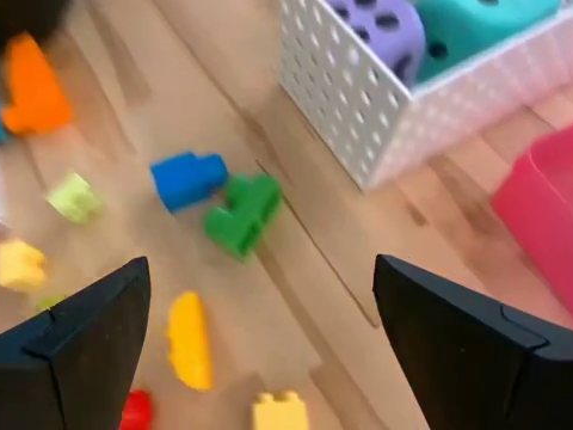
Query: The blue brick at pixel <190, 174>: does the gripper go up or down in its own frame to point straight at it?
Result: down
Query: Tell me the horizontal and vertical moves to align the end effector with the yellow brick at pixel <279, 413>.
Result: 1.6 centimetres to the right; 14.3 centimetres down
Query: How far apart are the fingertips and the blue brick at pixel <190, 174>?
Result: 21.4 centimetres
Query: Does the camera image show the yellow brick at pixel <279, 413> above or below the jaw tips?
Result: below
